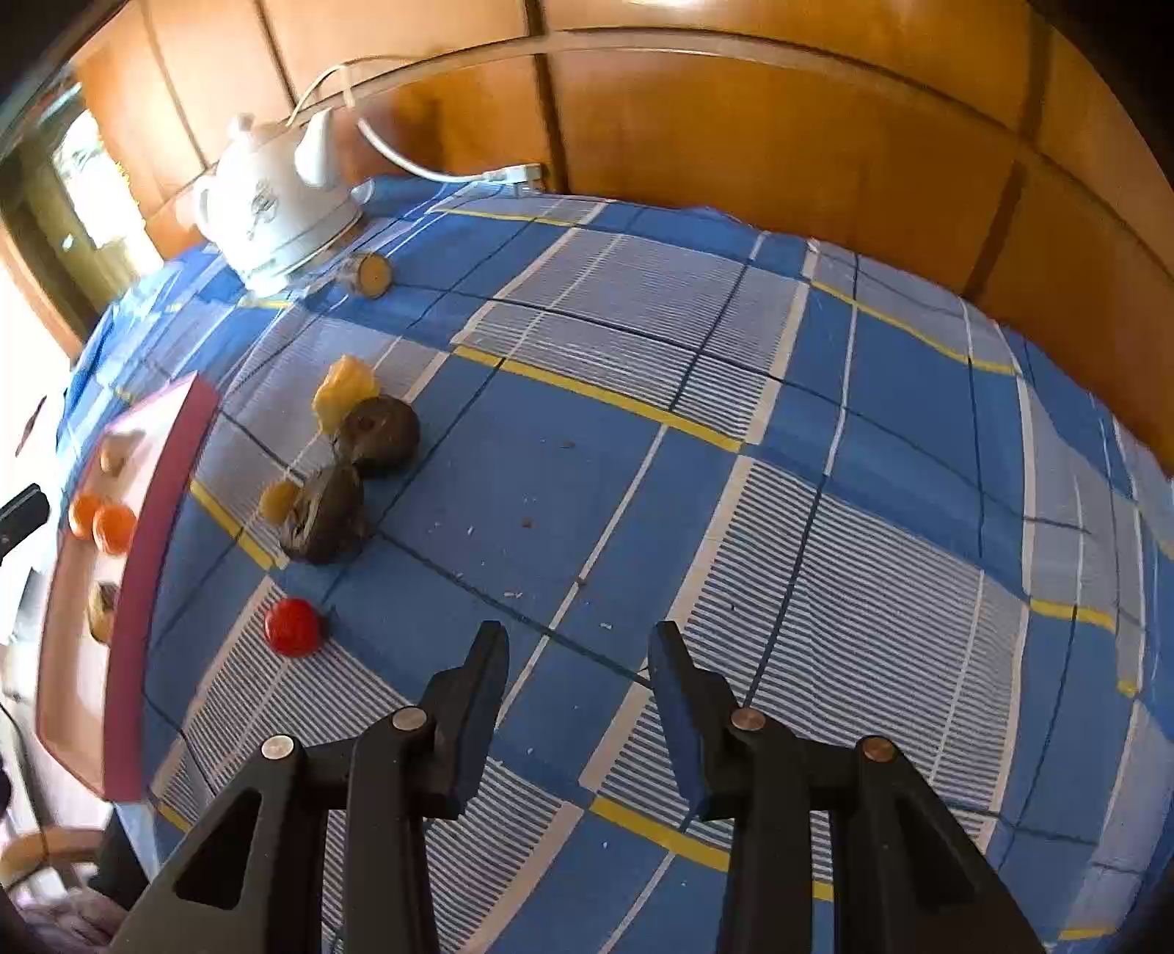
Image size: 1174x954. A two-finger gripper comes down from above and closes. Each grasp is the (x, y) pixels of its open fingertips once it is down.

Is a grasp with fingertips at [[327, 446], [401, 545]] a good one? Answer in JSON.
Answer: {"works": true}

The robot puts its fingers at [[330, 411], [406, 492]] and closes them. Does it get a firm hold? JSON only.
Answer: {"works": false, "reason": "blocked"}

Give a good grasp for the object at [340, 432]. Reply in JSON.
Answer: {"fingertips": [[328, 451], [389, 547]]}

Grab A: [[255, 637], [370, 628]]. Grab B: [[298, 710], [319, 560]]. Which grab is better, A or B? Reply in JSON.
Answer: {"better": "A", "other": "blocked"}

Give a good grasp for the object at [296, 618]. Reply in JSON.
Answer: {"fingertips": [[280, 669], [334, 595]]}

